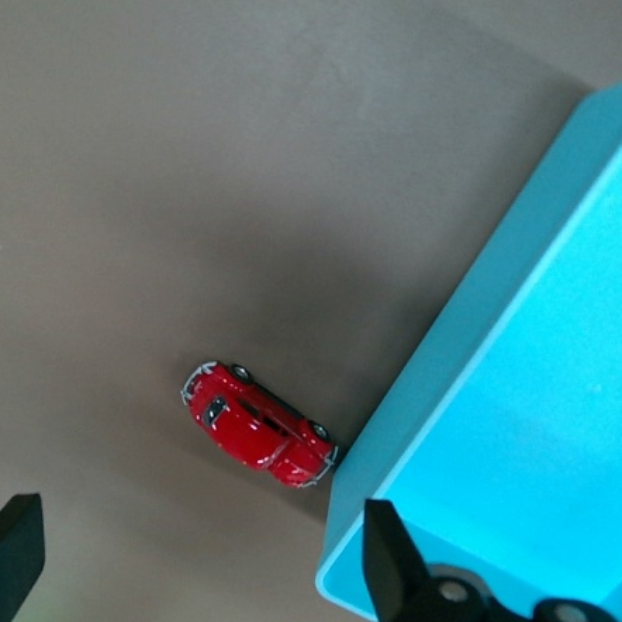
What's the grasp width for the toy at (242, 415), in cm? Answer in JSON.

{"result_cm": 5.1}

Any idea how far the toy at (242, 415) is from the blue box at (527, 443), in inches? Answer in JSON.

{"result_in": 7.8}

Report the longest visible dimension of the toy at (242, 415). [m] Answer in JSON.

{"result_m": 0.115}

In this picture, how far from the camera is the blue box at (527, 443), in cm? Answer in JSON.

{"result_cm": 37.3}

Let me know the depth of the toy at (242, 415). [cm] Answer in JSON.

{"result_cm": 35.9}

